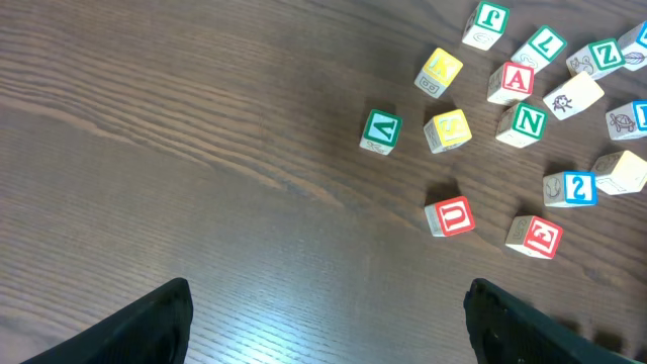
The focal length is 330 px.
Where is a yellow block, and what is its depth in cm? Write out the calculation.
Pixel: (443, 66)
Edges: (430, 58), (455, 75)
Apparent size = √((455 - 430)² + (75 - 58)²) = 30 px
Actual size ≈ 2.9 cm
Distance from the camera = focal length × actual size / apparent size = 330 × 2.9 / 30 = 31.9 cm
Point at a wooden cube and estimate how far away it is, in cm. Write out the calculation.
Pixel: (450, 218)
Edges: (445, 200), (454, 233)
Apparent size = √((454 - 445)² + (233 - 200)²) = 34 px
Actual size ≈ 3.0 cm
Distance from the camera = focal length × actual size / apparent size = 330 × 3.0 / 34 = 29.1 cm
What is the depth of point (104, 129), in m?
0.33
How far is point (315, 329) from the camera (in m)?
0.30
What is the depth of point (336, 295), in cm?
30.7
